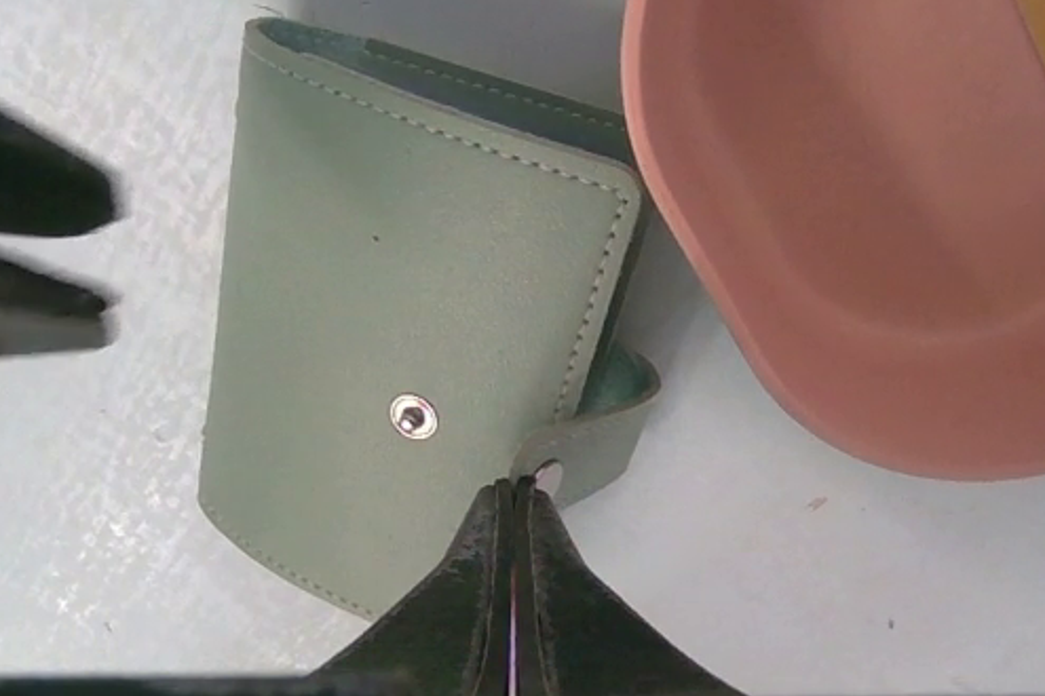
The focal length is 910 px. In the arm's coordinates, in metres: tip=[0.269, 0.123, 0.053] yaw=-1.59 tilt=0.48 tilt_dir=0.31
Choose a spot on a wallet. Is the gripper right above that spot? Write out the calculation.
Wallet: at (425, 374)
Where the gripper would land: (548, 396)
Gap right in the picture ≈ -0.017 m
Gap up in the picture ≈ 0.017 m
Picture right, in the arm's axes = (cos(yaw), sin(yaw)) = (cos(-1.59), sin(-1.59)) = (-0.019, -1.000)
Picture up, in the arm's axes = (-sin(yaw), cos(yaw)) = (1.000, -0.019)
Move = gap right × picture right + gap up × picture up = -0.017 × (-0.019, -1.000) + 0.017 × (1.000, -0.019) = (0.017, 0.017) m
New position = tip + move = (0.269, 0.123) + (0.017, 0.017) = (0.286, 0.140) m
Distance to move = √(0.017² + 0.017²) = 0.024 m
Lined up (within 0.02 m)? 0.024 ≥ 0.02, so no
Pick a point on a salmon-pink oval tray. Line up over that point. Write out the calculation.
Salmon-pink oval tray: at (959, 336)
Where the gripper would land: (548, 396)
Gap right in the picture ≈ 0.075 m
Gap up in the picture ≈ 0.021 m
Picture right, in the arm's axes = (cos(yaw), sin(yaw)) = (cos(-1.59), sin(-1.59)) = (-0.019, -1.000)
Picture up, in the arm's axes = (-sin(yaw), cos(yaw)) = (1.000, -0.019)
Move = gap right × picture right + gap up × picture up = 0.075 × (-0.019, -1.000) + 0.021 × (1.000, -0.019) = (0.020, -0.075) m
New position = tip + move = (0.269, 0.123) + (0.020, -0.075) = (0.289, 0.048) m
Distance to move = √(0.020² + (-0.075)²) = 0.078 m
Lined up to begin with (within 0.02 m)? 0.078 ≥ 0.02, so no
